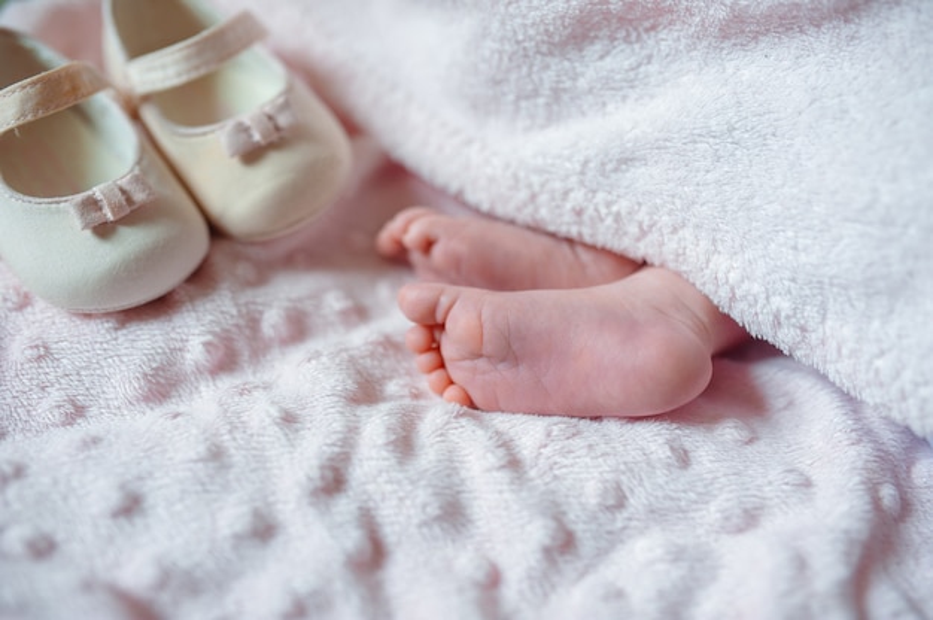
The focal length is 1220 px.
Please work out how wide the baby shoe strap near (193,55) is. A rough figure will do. roughly 1 cm
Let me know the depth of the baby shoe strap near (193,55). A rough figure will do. roughly 32 cm
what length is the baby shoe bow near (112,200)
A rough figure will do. roughly 2 cm
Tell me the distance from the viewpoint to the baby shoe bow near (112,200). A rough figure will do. roughly 29 cm
